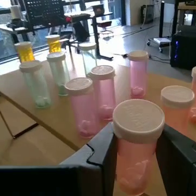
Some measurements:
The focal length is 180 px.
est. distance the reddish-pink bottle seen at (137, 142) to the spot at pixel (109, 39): 13.6 feet
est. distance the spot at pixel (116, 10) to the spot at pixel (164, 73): 9.9 feet
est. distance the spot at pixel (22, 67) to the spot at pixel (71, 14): 8.3 feet
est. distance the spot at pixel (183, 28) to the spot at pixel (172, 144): 9.2 feet
